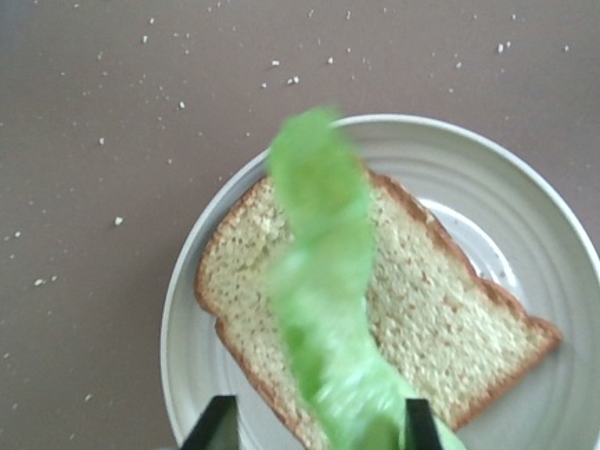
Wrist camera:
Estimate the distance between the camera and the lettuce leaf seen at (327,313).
about 0.184 meters

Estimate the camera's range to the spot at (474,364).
about 0.206 meters

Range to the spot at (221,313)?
about 0.251 meters

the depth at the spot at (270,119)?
about 0.289 meters

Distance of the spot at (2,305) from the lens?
about 0.337 meters

